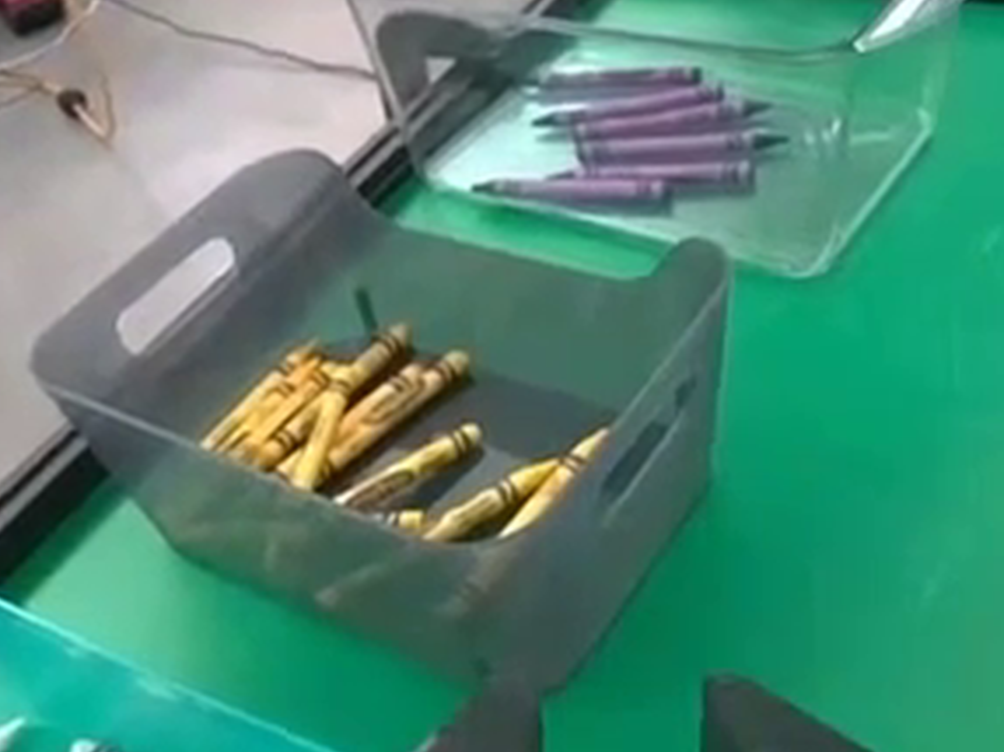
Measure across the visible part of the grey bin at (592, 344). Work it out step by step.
Physical size ≈ 22.0 cm
Edges: (44, 336), (702, 486)
Size in the image = sqrt((702 - 44)^2 + (486 - 336)^2) = 675 px
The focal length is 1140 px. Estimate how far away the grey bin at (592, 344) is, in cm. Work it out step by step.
Distance from the camera = focal length * physical size / size in the image = 1140 * 22.0 / 675 = 37.2 cm
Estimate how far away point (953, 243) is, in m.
0.450
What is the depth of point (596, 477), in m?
0.295
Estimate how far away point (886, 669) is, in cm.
32.7
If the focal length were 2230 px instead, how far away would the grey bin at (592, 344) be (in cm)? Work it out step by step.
Distance from the camera = focal length * physical size / size in the image = 2230 * 22.0 / 675 = 72.7 cm
